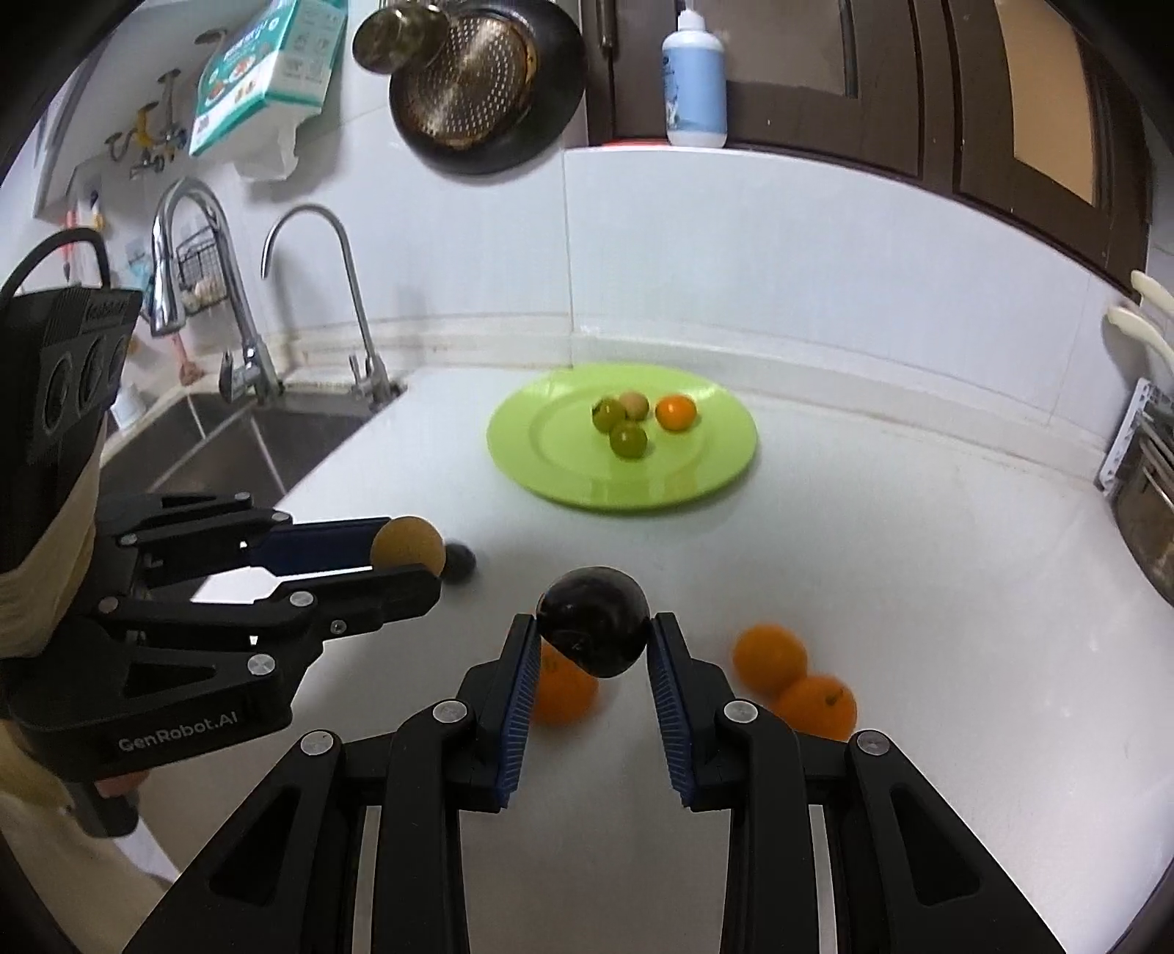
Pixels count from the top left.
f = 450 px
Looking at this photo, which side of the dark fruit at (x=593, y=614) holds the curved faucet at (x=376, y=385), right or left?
Left.
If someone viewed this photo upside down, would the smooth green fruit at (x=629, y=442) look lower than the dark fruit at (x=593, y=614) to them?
Yes.
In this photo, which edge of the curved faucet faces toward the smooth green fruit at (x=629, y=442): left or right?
Right.
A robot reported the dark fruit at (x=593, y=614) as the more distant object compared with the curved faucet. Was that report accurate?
No.
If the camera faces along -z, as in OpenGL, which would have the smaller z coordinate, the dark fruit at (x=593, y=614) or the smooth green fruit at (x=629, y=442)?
The smooth green fruit.
